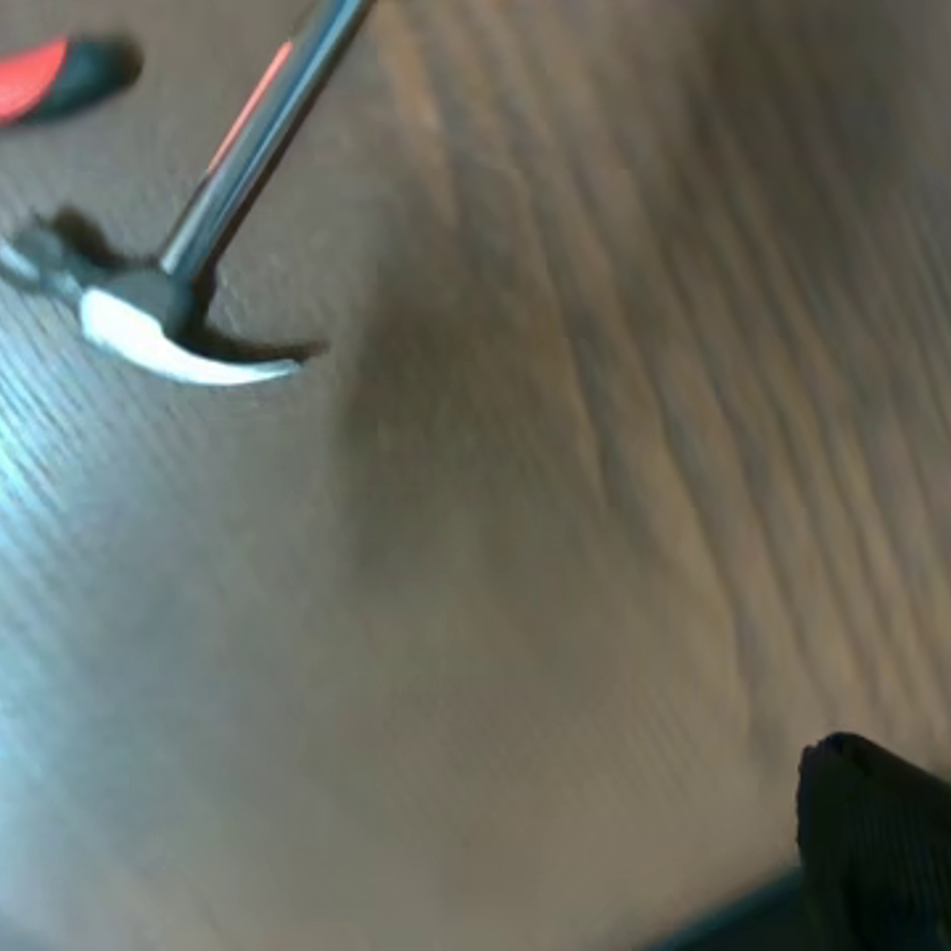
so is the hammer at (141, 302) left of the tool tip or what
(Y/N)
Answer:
Y
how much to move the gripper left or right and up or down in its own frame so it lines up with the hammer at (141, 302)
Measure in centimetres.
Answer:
5.2 cm left / 2.5 cm up
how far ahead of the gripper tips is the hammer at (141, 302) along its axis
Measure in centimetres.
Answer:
roughly 11.1 cm
